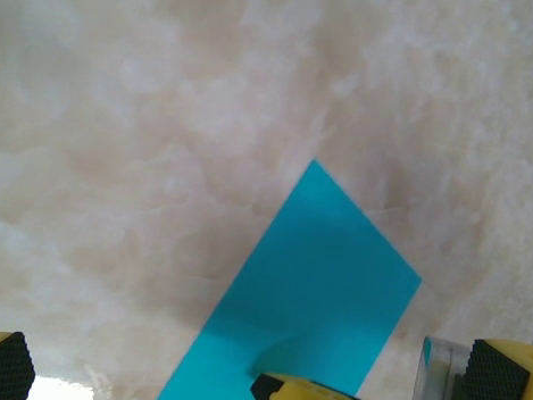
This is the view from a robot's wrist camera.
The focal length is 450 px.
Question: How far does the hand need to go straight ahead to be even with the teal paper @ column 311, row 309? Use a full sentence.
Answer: The approach depth from the fingertips to the teal paper is about 17.3 centimetres.

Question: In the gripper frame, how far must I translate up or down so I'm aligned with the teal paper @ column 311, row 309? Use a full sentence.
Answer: In the gripper's frame, the vertical correction needed to align with the teal paper @ column 311, row 309 is 13.4 centimetres down.

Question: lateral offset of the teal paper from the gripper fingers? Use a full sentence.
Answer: With respect to the gripper tips, the lateral displacement of the teal paper is 4.4 centimetres to the right.

